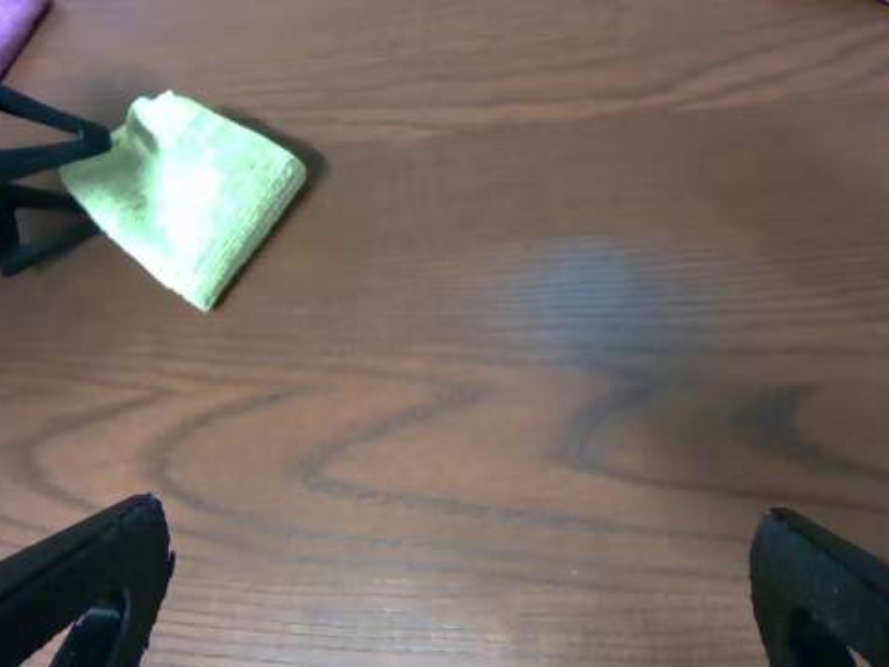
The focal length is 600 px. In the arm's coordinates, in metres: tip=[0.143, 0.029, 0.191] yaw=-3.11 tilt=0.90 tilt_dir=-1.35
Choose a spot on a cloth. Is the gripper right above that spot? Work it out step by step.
Cloth: at (187, 191)
Going straight down, the gripper lands at: (558, 596)
Offset right in the picture ≈ -0.211 m
Offset up in the picture ≈ 0.231 m
Picture right, in the arm's axes = (cos(yaw), sin(yaw)) = (cos(-3.11), sin(-3.11)) = (-1.000, -0.032)
Picture up, in the arm's axes = (-sin(yaw), cos(yaw)) = (0.032, -1.000)
Move = offset right × picture right + offset up × picture up = -0.211 × (-1.000, -0.032) + 0.231 × (0.032, -1.000) = (0.218, -0.224) m
Goal = tip + move = (0.143, 0.029) + (0.218, -0.224) = (0.361, -0.195) m
Length of the move = √(0.218² + (-0.224)²) = 0.313 m
Lined up (within 0.02 m)? 0.313 ≥ 0.02, so no
